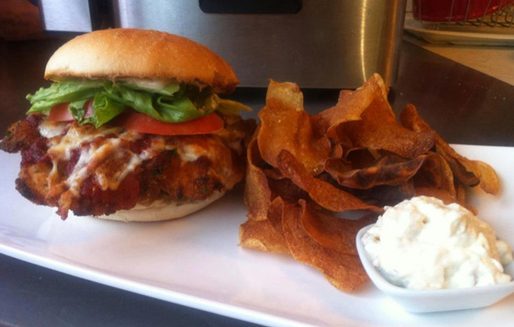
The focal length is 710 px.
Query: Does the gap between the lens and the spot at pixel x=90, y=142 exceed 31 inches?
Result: no
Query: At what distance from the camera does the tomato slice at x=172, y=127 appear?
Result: The tomato slice at x=172, y=127 sits about 42.0 centimetres away.
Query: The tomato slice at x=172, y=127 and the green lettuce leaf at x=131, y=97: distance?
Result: Roughly 2.9 centimetres.
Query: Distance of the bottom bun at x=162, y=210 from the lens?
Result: About 42.6 centimetres.
